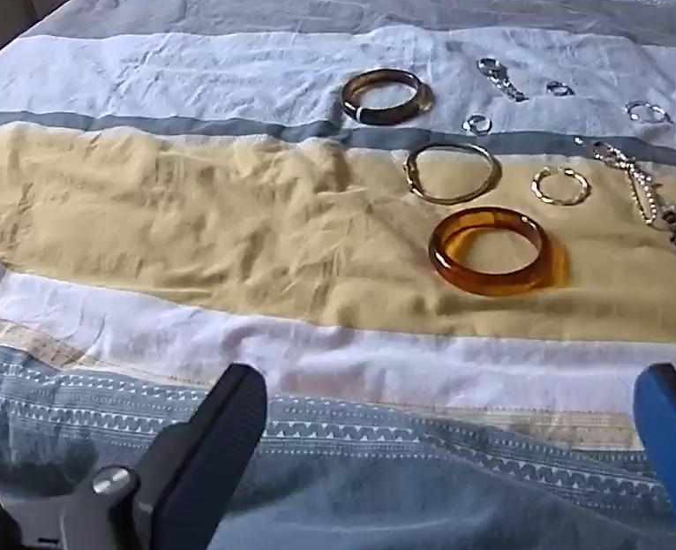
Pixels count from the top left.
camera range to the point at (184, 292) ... 35.3cm.
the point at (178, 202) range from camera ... 40.8cm.
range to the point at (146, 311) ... 33.9cm.
